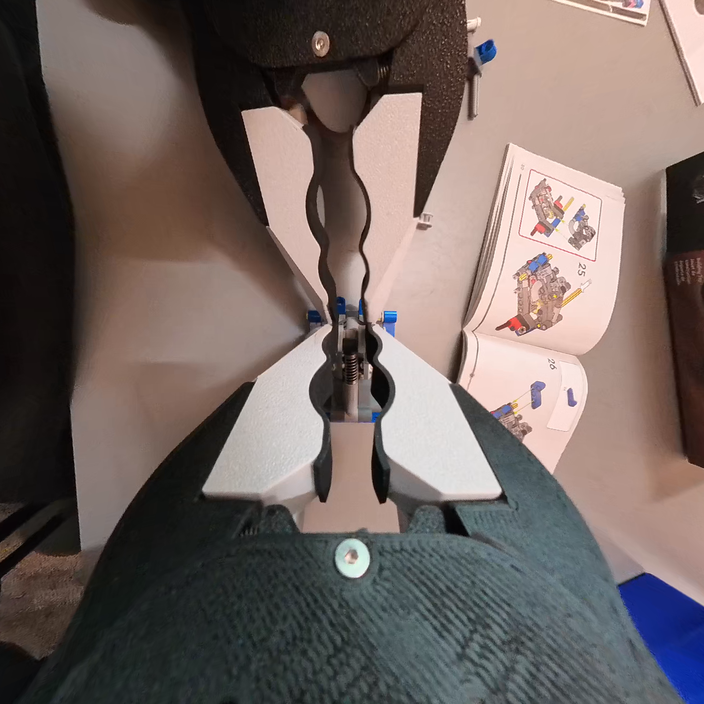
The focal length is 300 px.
camera-to-pixel <390, 28> distance	0.090 m
the spring at <351, 367> depth (from camera)	0.157 m
Euclidean the spring at <351, 367>–pixel <333, 352>	0.033 m
pixel <440, 154> depth estimate	0.111 m
measured depth of pixel <333, 352>	0.126 m
pixel <141, 69> camera depth	0.169 m
